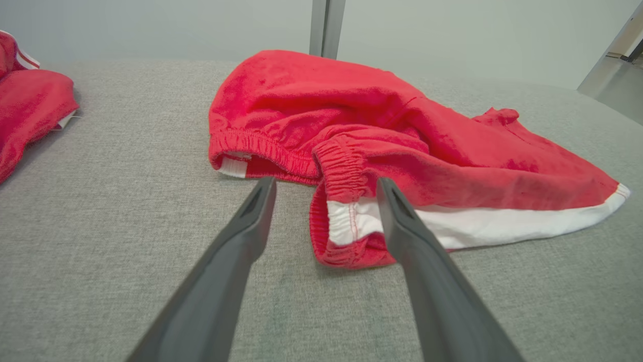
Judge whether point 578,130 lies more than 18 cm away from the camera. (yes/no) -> yes
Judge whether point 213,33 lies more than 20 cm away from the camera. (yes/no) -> yes
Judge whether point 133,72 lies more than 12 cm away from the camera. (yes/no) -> yes
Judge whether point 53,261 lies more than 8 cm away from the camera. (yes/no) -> yes
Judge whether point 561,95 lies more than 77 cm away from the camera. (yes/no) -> no
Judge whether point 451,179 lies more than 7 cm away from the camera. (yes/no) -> yes
